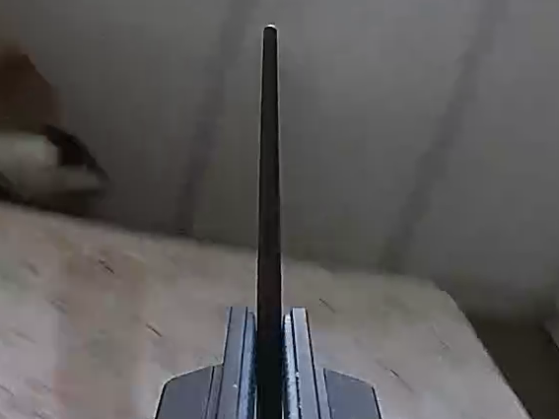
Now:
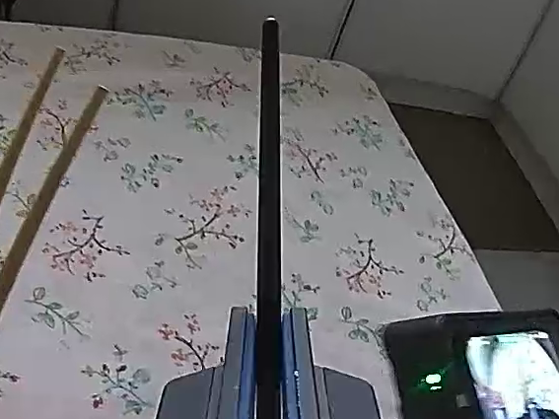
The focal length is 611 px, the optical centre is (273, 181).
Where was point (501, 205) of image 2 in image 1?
[554, 404]
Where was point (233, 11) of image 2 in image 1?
[297, 217]
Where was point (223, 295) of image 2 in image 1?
out of view
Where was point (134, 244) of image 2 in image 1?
out of view
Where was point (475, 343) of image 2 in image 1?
out of view
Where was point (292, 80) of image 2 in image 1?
[377, 297]
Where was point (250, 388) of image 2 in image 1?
on the gripper
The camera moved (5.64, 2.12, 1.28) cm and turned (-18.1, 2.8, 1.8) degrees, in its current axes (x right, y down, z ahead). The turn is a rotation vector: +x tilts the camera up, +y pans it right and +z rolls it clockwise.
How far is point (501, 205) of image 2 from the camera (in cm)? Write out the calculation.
Match in image 1: (554, 404)
Lens distortion: too large to triangulate
Depth ~ 110.6 cm
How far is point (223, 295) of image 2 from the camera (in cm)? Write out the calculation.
Match in image 1: out of view, so can't triangulate
Depth ~ 38.8 cm
